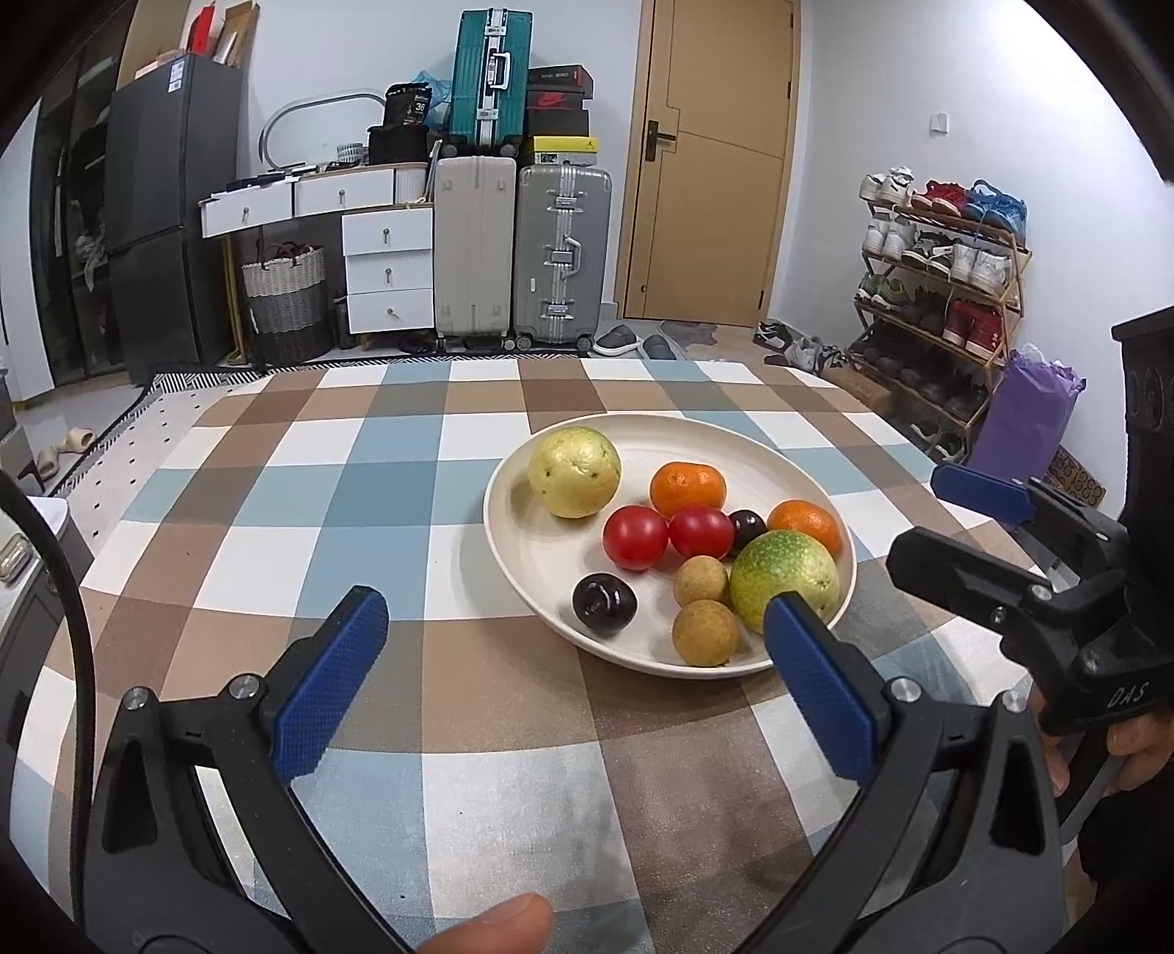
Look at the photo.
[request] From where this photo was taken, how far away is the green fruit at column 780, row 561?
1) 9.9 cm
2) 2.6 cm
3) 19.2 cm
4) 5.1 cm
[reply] 3)
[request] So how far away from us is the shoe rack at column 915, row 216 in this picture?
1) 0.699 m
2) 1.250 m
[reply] 2)
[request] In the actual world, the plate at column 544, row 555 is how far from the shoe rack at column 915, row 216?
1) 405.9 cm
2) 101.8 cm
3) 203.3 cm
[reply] 3)
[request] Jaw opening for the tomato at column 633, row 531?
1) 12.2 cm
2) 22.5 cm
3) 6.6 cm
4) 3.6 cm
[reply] 4)
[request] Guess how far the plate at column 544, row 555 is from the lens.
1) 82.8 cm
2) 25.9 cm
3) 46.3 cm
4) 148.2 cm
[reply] 2)
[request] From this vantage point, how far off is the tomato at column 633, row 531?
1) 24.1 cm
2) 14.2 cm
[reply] 1)
